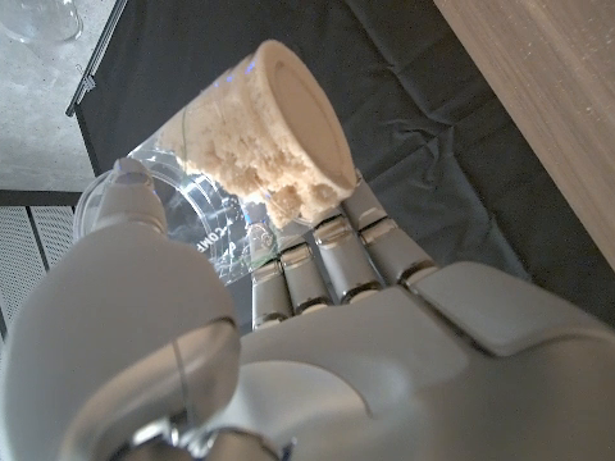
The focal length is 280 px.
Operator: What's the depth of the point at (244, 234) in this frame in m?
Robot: 0.106 metres, roughly.
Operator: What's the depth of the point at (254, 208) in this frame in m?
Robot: 0.100 metres, roughly.
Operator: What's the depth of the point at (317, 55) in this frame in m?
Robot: 0.502 metres, roughly.
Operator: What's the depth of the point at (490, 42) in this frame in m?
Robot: 0.345 metres, roughly.
